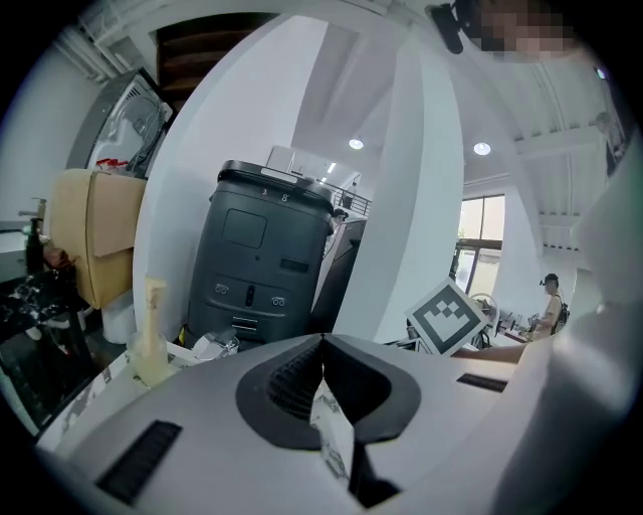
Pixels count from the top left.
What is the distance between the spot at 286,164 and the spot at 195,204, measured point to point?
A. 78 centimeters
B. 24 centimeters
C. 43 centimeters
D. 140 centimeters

D

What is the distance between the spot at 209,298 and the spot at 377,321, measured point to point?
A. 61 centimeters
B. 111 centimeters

A

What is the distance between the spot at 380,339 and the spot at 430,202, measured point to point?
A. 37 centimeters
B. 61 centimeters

A

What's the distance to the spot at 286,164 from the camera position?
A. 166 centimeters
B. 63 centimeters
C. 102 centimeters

A

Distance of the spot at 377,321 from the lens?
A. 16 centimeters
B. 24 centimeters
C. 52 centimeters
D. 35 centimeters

D

